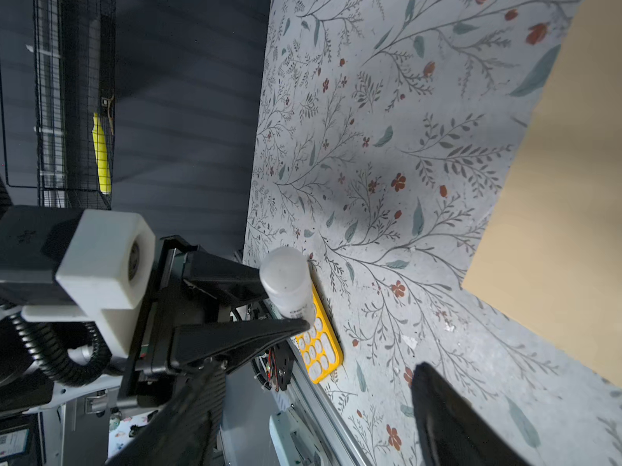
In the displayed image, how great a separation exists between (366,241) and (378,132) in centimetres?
11.0

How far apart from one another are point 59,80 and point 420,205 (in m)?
0.65

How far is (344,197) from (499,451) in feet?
0.92

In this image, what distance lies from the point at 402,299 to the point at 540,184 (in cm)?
13.5

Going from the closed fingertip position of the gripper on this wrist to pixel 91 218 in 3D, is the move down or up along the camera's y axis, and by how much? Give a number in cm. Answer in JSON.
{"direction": "up", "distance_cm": 5.4}

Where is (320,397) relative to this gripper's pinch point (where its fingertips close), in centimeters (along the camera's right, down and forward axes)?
(1.3, 16.3, 26.8)

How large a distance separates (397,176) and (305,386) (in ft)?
1.05

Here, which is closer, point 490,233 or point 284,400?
point 490,233

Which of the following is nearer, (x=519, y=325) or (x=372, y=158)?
(x=519, y=325)

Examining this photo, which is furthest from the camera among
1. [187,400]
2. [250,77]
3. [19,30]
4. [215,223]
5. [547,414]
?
[215,223]

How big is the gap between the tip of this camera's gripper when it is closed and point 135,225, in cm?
9.3

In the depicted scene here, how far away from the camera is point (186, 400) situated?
7.5 cm

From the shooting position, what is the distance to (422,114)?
22.7cm

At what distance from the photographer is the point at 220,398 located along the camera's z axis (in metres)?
0.09

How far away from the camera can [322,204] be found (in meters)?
0.37

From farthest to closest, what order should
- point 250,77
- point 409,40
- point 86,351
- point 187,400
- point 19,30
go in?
point 250,77, point 19,30, point 409,40, point 86,351, point 187,400

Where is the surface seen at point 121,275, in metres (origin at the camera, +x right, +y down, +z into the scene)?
(-0.072, 0.015, 0.102)

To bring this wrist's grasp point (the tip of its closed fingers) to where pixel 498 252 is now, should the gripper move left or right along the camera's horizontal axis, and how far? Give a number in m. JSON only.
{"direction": "right", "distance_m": 0.125}

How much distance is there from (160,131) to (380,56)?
524 mm

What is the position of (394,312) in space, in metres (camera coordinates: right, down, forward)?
(0.081, 0.071, 0.252)

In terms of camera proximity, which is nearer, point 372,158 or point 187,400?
point 187,400

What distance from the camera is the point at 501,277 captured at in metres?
0.17

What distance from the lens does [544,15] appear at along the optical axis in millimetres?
153

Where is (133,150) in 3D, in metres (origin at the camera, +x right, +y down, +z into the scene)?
(-0.388, -0.170, 0.583)

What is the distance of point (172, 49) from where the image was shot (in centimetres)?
55.8

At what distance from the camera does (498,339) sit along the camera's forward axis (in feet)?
0.57

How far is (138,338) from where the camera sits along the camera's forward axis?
0.514 ft
